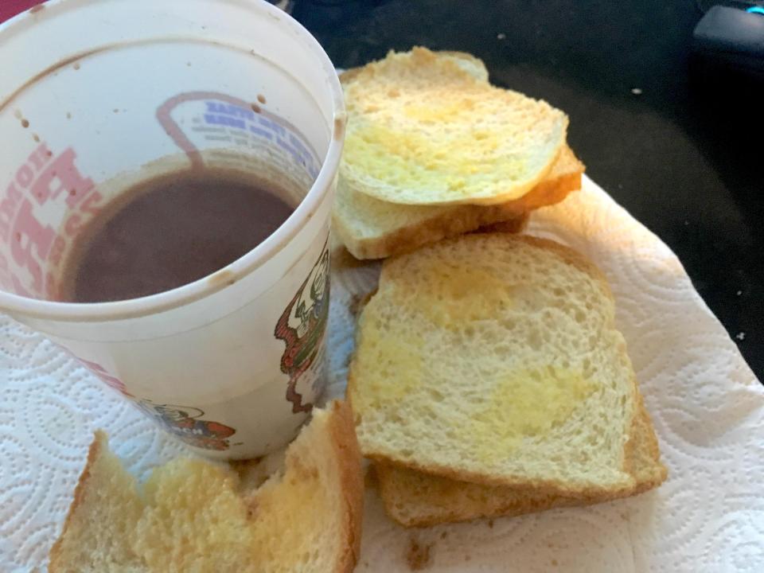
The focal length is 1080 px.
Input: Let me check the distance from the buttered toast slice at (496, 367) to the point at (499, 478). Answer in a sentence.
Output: The distance of the buttered toast slice at (496, 367) from the point at (499, 478) is about 0.047m.
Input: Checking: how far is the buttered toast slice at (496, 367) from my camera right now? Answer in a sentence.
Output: The camera is separated from the buttered toast slice at (496, 367) by 0.401m.
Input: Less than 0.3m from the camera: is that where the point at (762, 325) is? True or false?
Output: False.
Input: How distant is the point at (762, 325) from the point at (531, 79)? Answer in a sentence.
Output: The point at (762, 325) lies at a distance from the point at (531, 79) of about 0.167m.
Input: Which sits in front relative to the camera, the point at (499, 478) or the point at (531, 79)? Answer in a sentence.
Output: Between the point at (499, 478) and the point at (531, 79), the one that comes first in depth is the point at (499, 478).
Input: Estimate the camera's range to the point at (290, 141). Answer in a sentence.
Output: The point at (290, 141) has a depth from the camera of 0.351m.
